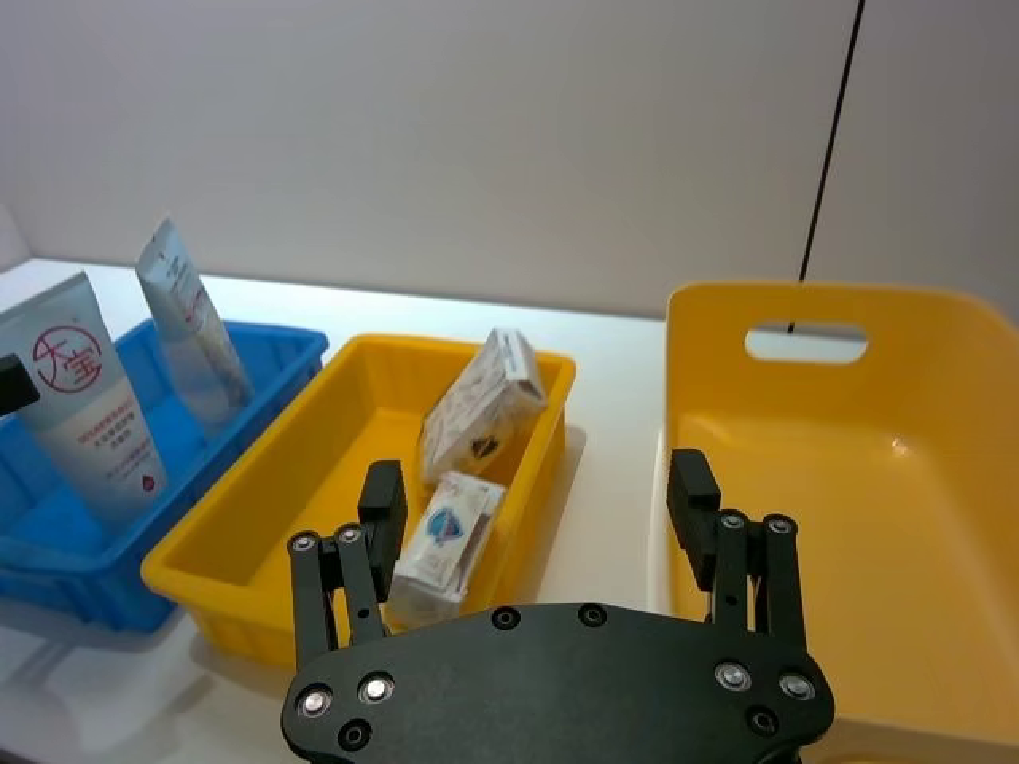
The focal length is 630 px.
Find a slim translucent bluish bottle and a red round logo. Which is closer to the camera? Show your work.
Slim translucent bluish bottle: pixel (191, 320), depth ≈ 41.5 cm
Red round logo: pixel (69, 360), depth ≈ 33.7 cm
Compare the depths: 33.7 < 41.5
Answer: red round logo
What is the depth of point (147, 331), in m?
0.52
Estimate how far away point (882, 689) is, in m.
0.32
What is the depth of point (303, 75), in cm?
58.5
